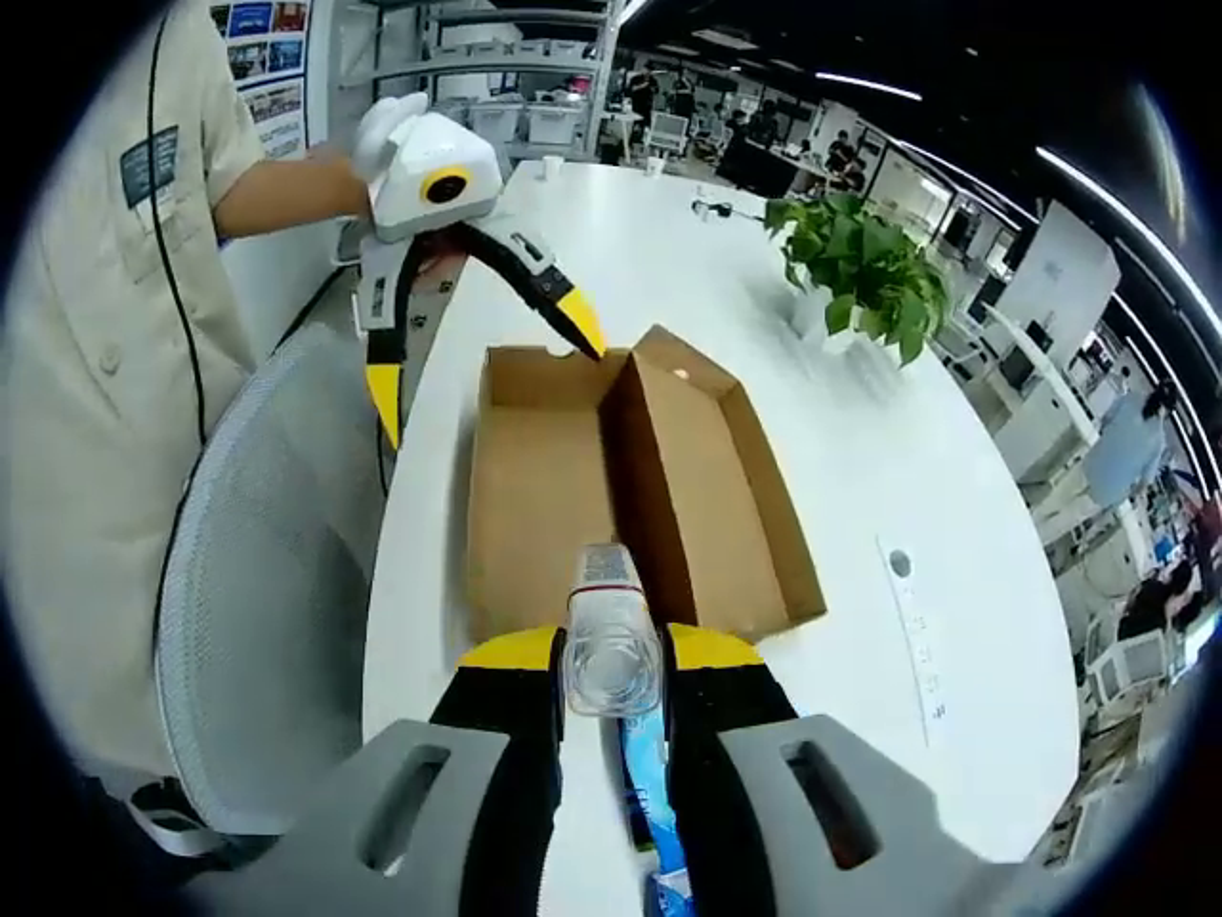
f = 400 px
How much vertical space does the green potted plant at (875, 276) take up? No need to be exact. The green potted plant at (875, 276) rises 26 cm from the tabletop.
